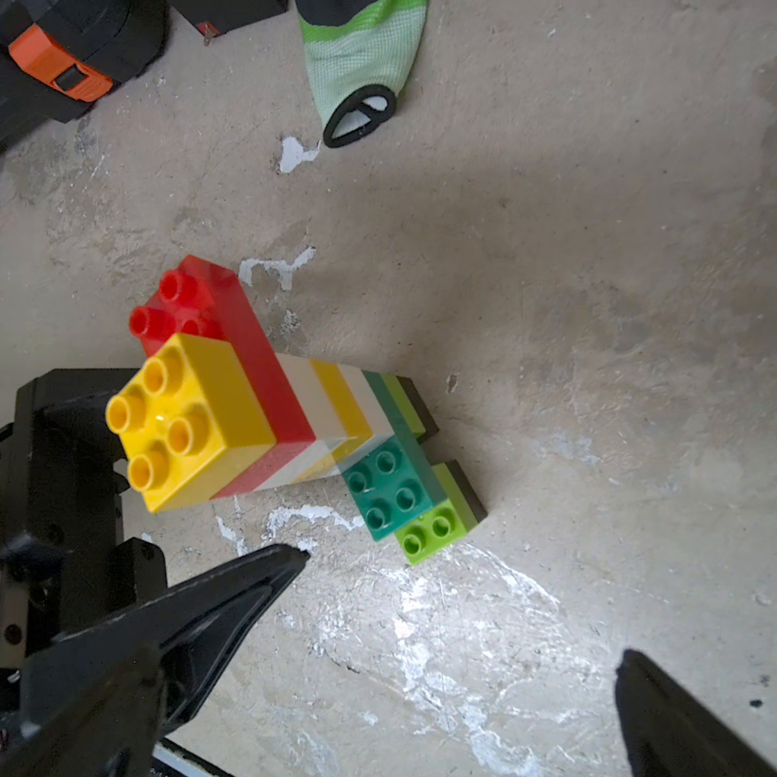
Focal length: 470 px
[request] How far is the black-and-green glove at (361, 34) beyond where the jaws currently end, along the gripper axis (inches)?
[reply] roughly 9.8 in
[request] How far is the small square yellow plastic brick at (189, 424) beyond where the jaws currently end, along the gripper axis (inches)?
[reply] roughly 1.5 in
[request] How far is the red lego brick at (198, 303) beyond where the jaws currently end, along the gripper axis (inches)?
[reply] roughly 3.1 in
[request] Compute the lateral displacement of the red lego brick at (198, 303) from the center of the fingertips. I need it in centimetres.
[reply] left by 5.6 cm
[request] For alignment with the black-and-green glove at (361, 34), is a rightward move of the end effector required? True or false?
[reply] false
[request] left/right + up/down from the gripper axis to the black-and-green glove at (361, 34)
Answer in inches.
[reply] left by 0.5 in, up by 5.7 in
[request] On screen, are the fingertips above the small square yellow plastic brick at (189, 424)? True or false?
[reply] false
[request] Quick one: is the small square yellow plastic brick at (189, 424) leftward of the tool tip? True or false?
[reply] true
